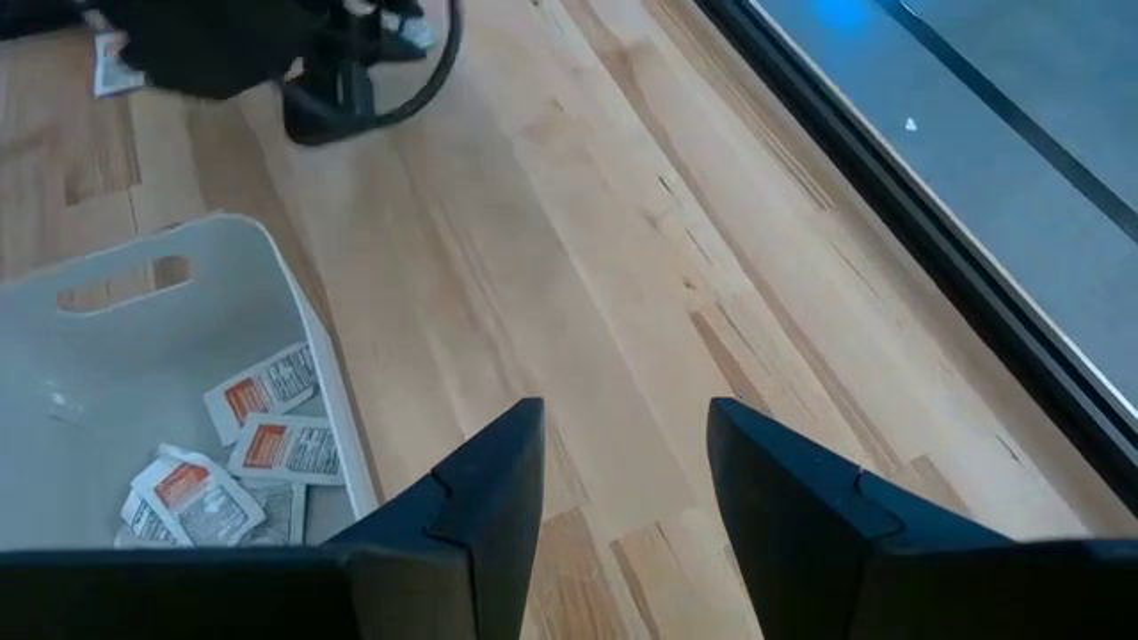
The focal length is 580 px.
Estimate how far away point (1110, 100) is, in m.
1.613
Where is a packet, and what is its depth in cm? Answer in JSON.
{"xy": [271, 388], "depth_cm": 29.0}
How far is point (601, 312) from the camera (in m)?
0.318
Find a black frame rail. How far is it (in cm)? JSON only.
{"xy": [1092, 420], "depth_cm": 27.5}
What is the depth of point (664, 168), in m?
0.366
